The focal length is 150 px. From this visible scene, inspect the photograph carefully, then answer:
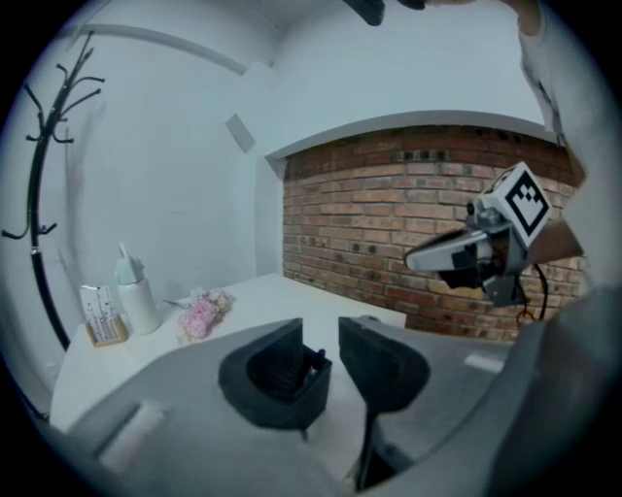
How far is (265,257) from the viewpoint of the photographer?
837 millimetres

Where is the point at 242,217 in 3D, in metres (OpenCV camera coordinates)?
(-0.423, -0.174, 0.797)

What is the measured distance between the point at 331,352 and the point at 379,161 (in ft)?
2.242

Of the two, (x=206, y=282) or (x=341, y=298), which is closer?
(x=341, y=298)

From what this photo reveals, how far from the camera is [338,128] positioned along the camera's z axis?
0.490 meters

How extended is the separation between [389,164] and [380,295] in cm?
56.3

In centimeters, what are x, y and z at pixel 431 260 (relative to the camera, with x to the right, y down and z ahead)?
(14.0, 1.6, 14.9)

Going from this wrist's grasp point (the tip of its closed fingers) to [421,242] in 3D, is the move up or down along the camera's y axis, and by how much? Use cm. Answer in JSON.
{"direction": "up", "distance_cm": 7.4}

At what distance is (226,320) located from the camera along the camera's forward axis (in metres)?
0.322

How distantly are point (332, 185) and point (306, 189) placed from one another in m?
0.160

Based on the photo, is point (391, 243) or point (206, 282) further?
point (206, 282)

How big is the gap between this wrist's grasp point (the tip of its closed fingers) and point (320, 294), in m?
0.413

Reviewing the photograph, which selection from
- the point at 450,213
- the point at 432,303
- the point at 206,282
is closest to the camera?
the point at 450,213

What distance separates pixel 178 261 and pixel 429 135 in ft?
4.015

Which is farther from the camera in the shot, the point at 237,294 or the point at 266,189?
the point at 266,189

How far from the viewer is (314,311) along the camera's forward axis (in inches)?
16.07

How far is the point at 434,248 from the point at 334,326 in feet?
0.962

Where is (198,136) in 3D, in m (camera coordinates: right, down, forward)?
(-0.594, -0.570, 0.523)

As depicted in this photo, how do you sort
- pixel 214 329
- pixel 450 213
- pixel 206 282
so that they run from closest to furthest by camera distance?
1. pixel 214 329
2. pixel 450 213
3. pixel 206 282

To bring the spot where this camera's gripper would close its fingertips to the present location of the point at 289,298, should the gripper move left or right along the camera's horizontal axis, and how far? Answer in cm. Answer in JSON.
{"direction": "left", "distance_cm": 9.4}

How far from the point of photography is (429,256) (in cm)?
15.1

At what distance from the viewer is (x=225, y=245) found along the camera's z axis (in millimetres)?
750

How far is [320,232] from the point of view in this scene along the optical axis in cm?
74.6

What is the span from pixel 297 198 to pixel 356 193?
339 mm

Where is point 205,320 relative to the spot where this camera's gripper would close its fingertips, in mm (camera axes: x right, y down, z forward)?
(-249, 108, 150)

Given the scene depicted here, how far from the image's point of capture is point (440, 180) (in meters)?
0.416

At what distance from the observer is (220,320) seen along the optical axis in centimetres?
31.5
